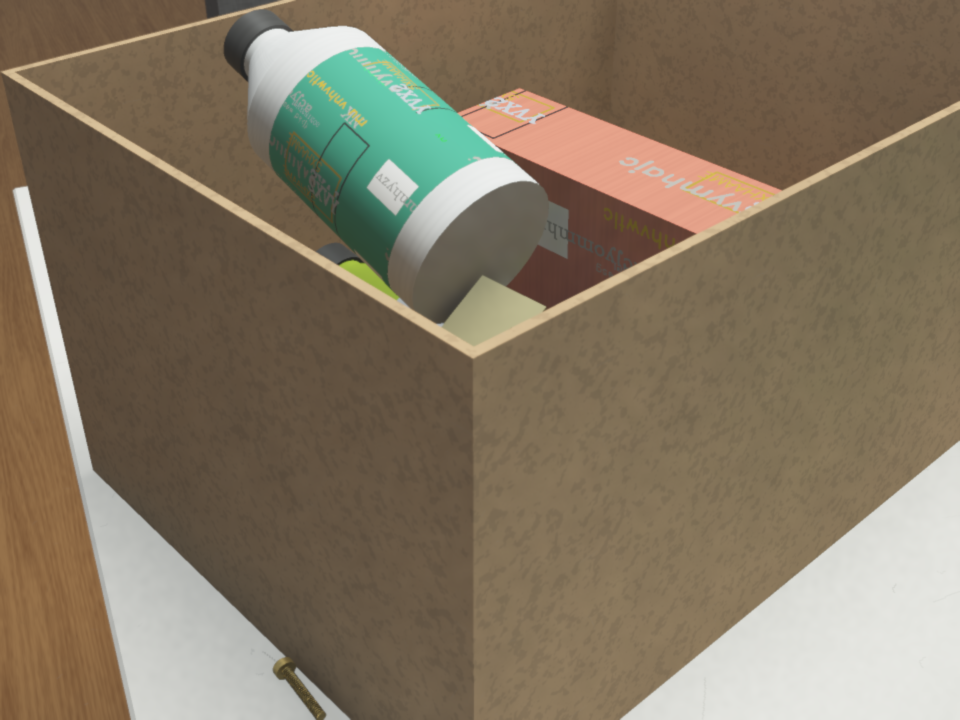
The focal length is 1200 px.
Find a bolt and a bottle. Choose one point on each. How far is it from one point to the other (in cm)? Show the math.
Bolt: pixel (296, 684), depth ≈ 50.7 cm
Bottle: pixel (385, 162), depth ≈ 44.7 cm
Gap across the image ≈ 21.6 cm
Depth gap = 50.7 − 44.7 = 6.0 cm
Total distance = √(gap across the image² + depth gap²) = √(21.6² + 6.0²) = 22.4 cm
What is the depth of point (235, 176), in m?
0.616
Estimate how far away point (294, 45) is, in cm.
47.7
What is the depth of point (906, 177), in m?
0.473
